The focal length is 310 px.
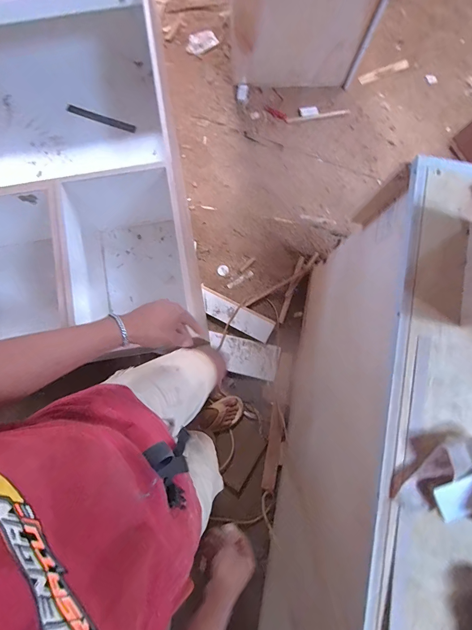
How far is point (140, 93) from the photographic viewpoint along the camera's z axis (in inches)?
67.19

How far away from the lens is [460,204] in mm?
584

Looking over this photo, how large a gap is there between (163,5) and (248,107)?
0.821m

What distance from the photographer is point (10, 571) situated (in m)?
0.176

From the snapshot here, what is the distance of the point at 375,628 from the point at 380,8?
1944mm

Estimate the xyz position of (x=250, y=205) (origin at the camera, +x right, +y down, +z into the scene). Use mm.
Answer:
(74, -552, 1586)

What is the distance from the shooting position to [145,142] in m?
1.548

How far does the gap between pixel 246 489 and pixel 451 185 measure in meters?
1.289

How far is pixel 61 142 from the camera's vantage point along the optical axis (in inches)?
65.25

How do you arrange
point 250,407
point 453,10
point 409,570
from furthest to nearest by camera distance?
point 453,10, point 250,407, point 409,570

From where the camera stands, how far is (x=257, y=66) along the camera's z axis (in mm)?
1546

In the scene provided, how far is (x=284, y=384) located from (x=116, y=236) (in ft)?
3.410

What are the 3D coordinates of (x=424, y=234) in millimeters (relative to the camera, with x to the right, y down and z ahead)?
(350, -150, 582)

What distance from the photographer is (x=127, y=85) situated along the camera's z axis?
66.46 inches

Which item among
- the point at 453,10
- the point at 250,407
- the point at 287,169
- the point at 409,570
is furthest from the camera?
the point at 453,10

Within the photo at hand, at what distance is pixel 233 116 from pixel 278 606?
2182mm

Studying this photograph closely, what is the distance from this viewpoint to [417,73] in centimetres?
173.3

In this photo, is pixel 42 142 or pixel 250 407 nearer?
pixel 250 407

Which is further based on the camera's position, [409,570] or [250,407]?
[250,407]

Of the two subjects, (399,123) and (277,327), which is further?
(399,123)

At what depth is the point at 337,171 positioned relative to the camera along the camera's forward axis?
62.48 inches

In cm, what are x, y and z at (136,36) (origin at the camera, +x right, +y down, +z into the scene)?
(-47.6, -132.7, 149.4)

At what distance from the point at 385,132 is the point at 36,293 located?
202.0 cm
